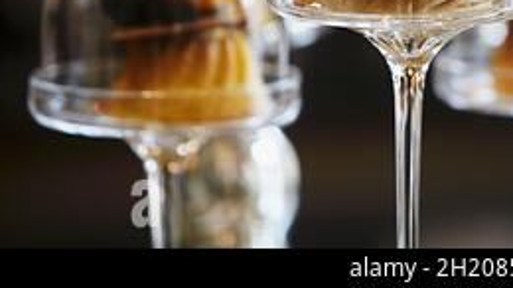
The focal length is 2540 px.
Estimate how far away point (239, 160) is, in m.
1.16
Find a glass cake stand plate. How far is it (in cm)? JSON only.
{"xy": [411, 2], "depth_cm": 90.8}
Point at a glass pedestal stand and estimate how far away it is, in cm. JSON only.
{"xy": [411, 50], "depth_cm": 94.3}
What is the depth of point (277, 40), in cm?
108.5
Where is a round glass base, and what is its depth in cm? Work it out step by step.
Location: (156, 107)
Edges: (28, 101), (300, 105)
Span in pixels = √((300 − 28)² + (105 − 101)²) = 272 px
Real span ≈ 11.2 cm
Depth = focal length × real span ÷ span in pixels = 2540 × 11.2 ÷ 272 = 104.6 cm
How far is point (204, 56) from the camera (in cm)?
104.8
